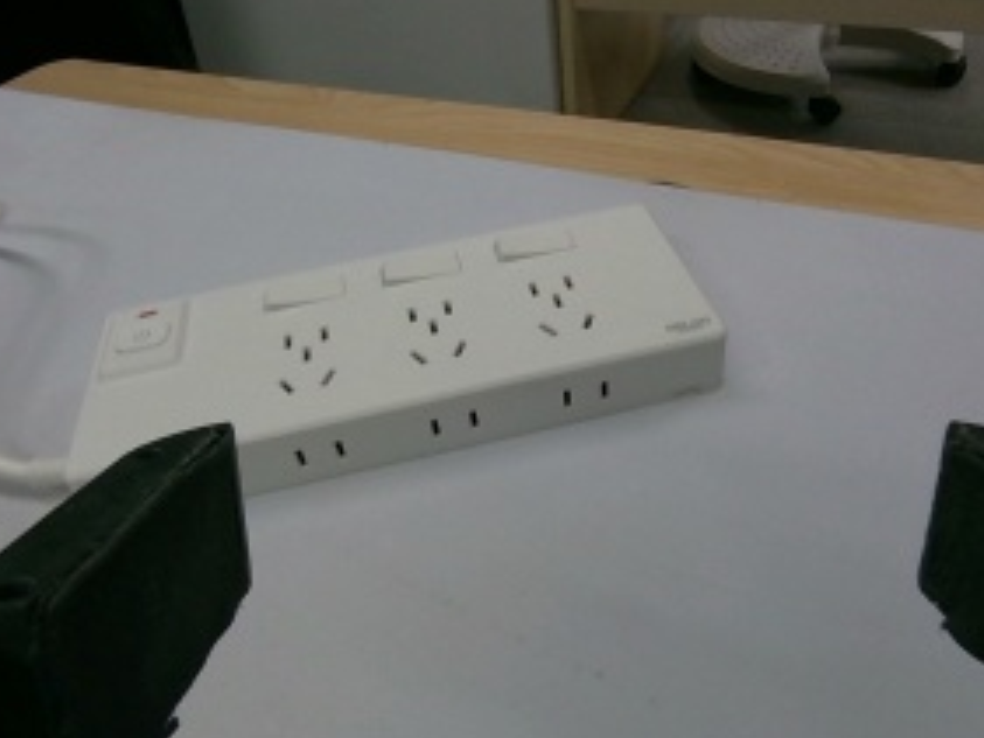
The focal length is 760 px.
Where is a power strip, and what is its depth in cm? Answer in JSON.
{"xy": [379, 358], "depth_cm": 25.3}
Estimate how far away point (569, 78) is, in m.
1.49
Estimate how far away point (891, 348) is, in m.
0.27
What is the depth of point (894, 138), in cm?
160.0
